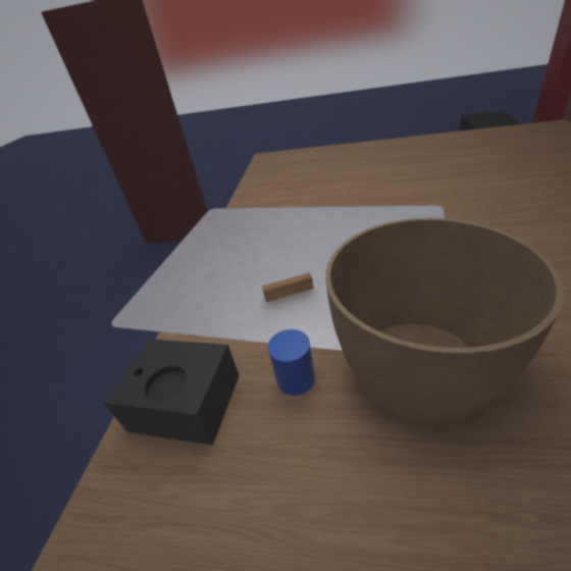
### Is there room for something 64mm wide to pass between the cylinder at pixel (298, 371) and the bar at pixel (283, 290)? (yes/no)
Yes

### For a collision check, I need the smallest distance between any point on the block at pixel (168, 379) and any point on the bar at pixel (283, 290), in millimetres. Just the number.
127

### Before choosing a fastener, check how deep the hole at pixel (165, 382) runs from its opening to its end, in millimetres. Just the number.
9

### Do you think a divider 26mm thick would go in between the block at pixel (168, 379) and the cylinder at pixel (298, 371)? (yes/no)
Yes

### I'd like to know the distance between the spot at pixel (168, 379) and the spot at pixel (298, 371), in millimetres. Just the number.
132

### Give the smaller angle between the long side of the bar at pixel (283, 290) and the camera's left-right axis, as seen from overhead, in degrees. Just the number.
15

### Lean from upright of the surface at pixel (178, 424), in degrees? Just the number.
0

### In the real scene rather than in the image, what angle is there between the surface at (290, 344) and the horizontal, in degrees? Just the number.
0

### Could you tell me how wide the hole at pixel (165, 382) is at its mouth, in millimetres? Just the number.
42

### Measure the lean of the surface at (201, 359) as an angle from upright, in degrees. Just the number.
90

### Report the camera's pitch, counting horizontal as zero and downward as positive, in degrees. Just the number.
38

